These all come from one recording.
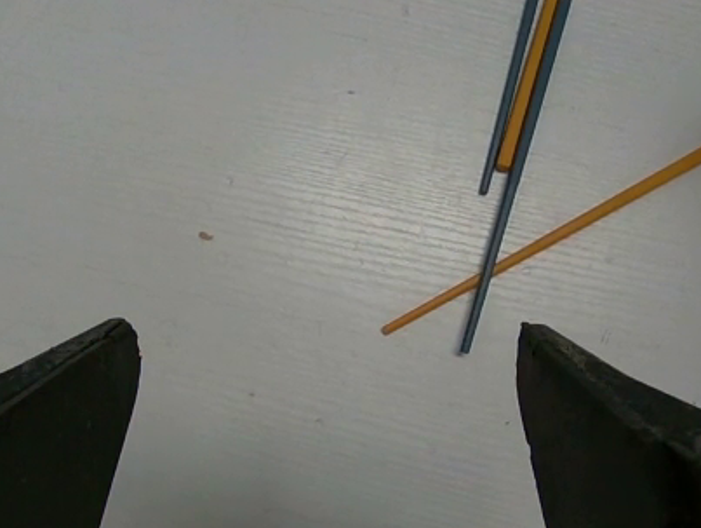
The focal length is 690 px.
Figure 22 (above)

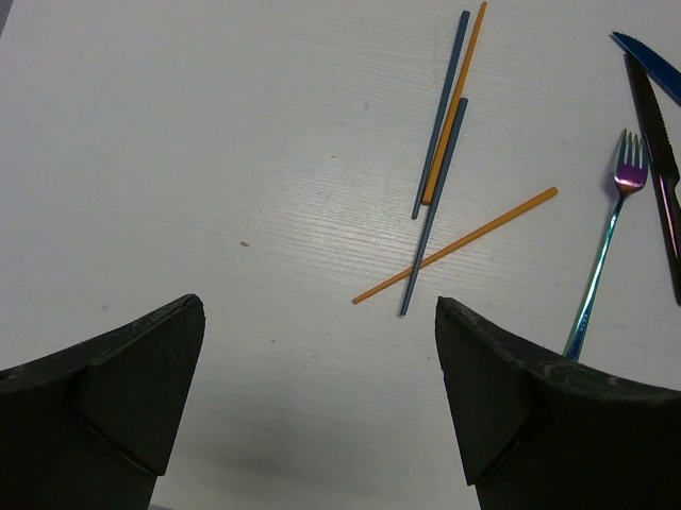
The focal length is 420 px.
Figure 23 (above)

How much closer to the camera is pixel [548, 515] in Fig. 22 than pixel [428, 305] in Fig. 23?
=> 20.3 cm.
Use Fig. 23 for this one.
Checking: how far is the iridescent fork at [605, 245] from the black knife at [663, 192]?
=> 6.6 cm.
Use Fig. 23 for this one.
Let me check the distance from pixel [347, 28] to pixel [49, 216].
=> 29.5 cm.
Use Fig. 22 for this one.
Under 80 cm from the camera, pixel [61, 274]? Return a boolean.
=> True
